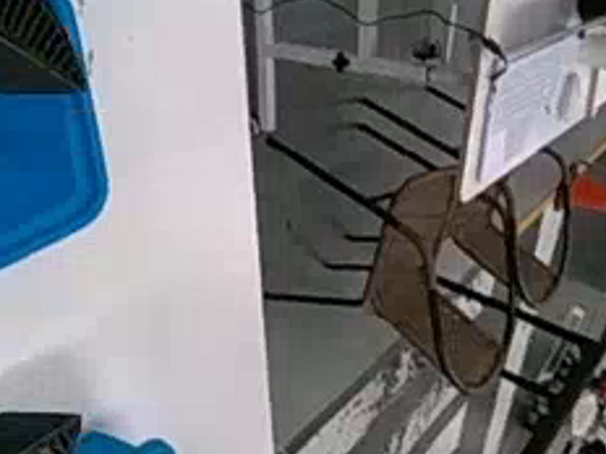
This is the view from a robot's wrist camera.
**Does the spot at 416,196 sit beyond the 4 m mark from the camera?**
no

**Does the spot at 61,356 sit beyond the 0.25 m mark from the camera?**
yes

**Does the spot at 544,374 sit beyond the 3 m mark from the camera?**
yes

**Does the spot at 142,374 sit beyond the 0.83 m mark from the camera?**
no

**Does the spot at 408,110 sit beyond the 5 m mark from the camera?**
no

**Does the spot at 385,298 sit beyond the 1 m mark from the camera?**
yes

